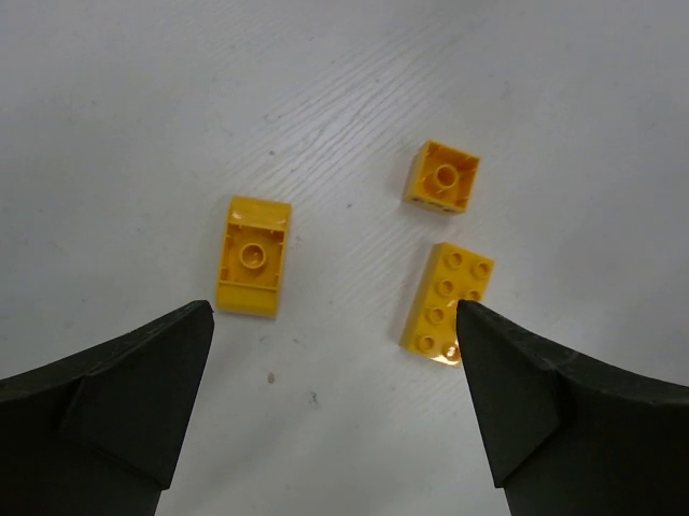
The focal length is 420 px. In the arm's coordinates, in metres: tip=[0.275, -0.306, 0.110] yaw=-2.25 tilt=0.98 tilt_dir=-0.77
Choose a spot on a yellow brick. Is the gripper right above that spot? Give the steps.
Yellow brick: pixel (444, 171)
Spot straight below the gripper: (317, 306)
Offset right in the picture ≈ 0.070 m
Offset up in the picture ≈ 0.074 m
Picture right, in the arm's axes = (cos(yaw), sin(yaw)) = (cos(-2.25), sin(-2.25)) = (-0.628, -0.778)
Picture up, in the arm's axes = (-sin(yaw), cos(yaw)) = (0.778, -0.628)
Move = offset right · picture right + offset up · picture up = 0.070 · (-0.628, -0.778) + 0.074 · (0.778, -0.628) = (0.014, -0.101) m
Target = tip + move = (0.275, -0.306) + (0.014, -0.101) = (0.289, -0.407) m
Distance to move = √(0.014² + (-0.101)²) = 0.102 m
Lined up (within 0.02 m)? 0.102 ≥ 0.02, so no
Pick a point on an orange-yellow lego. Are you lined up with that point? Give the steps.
Orange-yellow lego: pixel (455, 274)
Spot straight below the gripper: (317, 306)
Offset right in the picture ≈ 0.076 m
Offset up in the picture ≈ 0.018 m
Picture right, in the arm's axes = (cos(yaw), sin(yaw)) = (cos(-2.25), sin(-2.25)) = (-0.628, -0.778)
Picture up, in the arm's axes = (-sin(yaw), cos(yaw)) = (0.778, -0.628)
Move = offset right · picture right + offset up · picture up = 0.076 · (-0.628, -0.778) + 0.018 · (0.778, -0.628) = (-0.034, -0.070) m
Target = tip + move = (0.275, -0.306) + (-0.034, -0.070) = (0.241, -0.376) m
Distance to move = √((-0.034)² + (-0.070)²) = 0.078 m
Lined up (within 0.02 m)? 0.078 ≥ 0.02, so no
